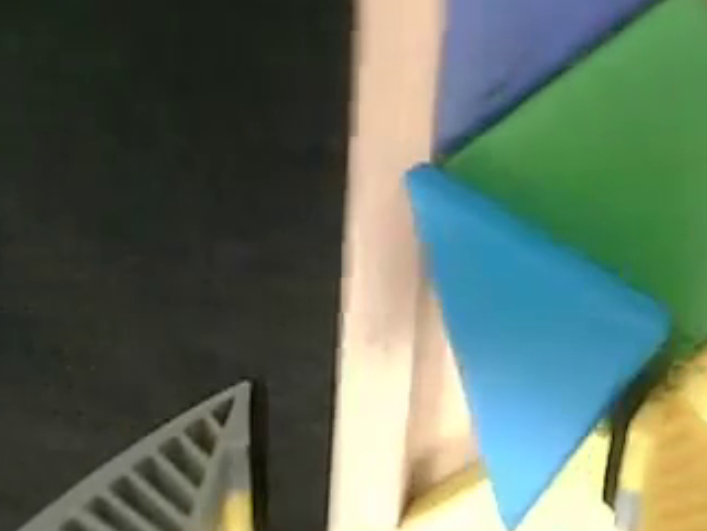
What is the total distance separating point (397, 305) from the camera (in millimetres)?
152

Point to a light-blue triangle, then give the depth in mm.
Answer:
(529, 333), 127 mm

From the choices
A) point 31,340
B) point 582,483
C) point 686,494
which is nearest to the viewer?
point 686,494

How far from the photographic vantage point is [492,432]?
132mm

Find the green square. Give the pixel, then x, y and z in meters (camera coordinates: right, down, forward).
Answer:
(672,168), at (0.040, -0.012, 0.127)

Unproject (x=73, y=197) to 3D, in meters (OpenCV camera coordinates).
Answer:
(-0.048, -0.012, 0.170)

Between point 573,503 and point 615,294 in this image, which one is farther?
point 573,503

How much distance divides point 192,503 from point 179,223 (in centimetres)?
6.5

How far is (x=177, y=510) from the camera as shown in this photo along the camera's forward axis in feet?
0.364

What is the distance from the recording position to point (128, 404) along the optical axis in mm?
179

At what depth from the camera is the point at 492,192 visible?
0.135 metres

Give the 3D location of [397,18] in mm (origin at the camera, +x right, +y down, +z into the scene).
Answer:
(6, -34, 139)

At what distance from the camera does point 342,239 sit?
15.4 cm

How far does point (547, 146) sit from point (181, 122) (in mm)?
60

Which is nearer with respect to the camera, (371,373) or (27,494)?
(371,373)

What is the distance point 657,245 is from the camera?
0.426 ft

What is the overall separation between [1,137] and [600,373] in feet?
0.358

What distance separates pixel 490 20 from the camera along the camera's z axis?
13.4 cm

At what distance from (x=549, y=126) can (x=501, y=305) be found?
0.024 metres
